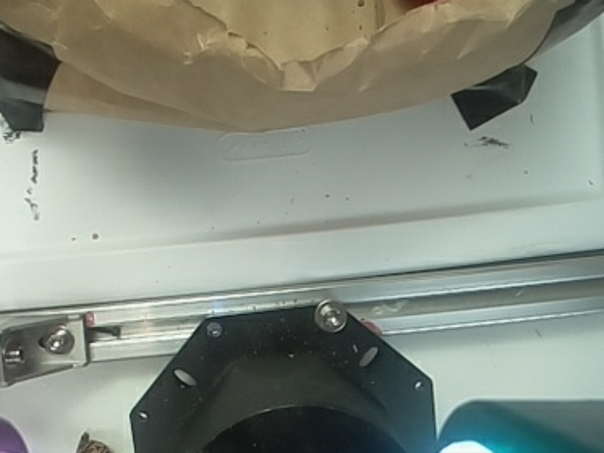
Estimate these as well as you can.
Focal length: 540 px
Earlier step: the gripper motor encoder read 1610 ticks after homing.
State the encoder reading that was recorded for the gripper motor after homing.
The gripper motor encoder read 1610 ticks after homing.
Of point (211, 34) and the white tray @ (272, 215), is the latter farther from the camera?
yes
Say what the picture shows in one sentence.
A crumpled brown paper item with black tape at its sides sits on a marked white surface, with a metal rail and a black plate bolted in front of it.
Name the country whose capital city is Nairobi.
Nairobi is the capital of Kenya.
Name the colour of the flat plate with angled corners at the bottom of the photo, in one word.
Black
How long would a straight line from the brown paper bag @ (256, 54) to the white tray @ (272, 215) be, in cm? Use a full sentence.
The straight-line distance between the brown paper bag @ (256, 54) and the white tray @ (272, 215) is 13.4 centimeters.
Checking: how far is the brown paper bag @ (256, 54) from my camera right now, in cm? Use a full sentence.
From the lens, the brown paper bag @ (256, 54) is about 15.4 centimeters away.
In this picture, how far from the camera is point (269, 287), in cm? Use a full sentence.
The estimated depth of point (269, 287) from the camera is 27.9 centimeters.
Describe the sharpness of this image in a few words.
Slightly soft and grainy.
